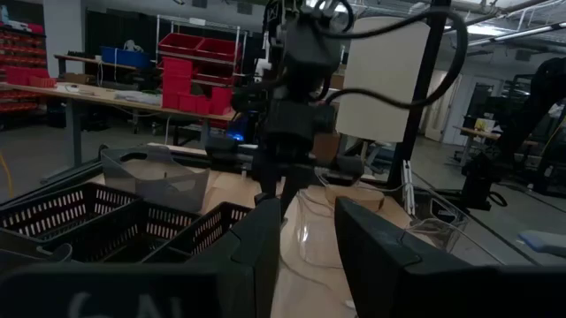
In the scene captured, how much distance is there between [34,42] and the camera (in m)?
3.65

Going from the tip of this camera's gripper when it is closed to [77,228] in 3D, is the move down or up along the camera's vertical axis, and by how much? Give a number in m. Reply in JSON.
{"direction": "down", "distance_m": 0.065}

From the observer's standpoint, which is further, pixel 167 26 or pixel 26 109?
pixel 167 26

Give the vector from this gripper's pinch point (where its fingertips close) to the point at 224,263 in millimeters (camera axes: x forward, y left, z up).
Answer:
(-51, 23, -2)

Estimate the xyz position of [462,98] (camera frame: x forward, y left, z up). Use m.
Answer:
(4.781, -2.975, 1.067)

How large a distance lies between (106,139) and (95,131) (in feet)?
1.31

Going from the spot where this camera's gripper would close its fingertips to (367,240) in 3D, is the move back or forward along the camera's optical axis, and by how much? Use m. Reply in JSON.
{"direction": "back", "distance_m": 0.035}

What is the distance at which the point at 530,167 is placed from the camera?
3699 millimetres

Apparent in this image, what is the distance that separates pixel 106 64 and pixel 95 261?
380.7cm

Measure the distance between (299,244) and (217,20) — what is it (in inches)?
181.71

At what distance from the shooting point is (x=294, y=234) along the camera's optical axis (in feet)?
1.69

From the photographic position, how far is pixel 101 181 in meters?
0.58

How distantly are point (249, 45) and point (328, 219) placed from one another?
3.71 meters

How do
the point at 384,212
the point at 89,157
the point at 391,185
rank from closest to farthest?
the point at 384,212, the point at 391,185, the point at 89,157

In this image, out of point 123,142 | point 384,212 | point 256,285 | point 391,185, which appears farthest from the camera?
point 123,142

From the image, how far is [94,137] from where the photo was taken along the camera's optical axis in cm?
337.5

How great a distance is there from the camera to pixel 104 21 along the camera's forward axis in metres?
4.28

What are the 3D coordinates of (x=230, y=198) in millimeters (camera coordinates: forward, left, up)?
(611, 117, -78)

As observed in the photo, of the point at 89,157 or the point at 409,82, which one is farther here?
the point at 89,157

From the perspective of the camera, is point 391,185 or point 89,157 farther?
point 89,157

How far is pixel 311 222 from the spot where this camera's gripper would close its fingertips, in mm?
472

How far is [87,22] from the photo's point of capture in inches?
168.14

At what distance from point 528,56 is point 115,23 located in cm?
644.6

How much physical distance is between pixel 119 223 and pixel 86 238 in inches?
1.88

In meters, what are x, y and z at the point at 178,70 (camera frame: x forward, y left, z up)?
(1.991, 0.748, 0.640)

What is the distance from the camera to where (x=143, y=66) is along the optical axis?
3451 millimetres

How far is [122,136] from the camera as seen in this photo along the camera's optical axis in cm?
354.9
